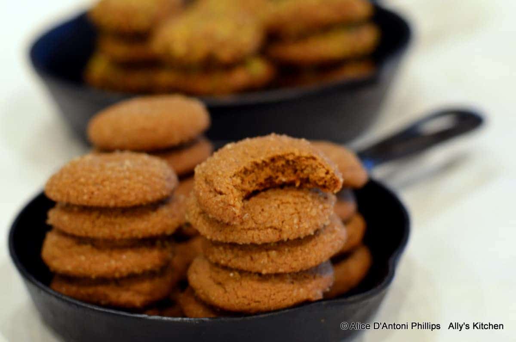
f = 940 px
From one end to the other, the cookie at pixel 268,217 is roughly 2 inches.
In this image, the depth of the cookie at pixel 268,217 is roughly 12 inches.
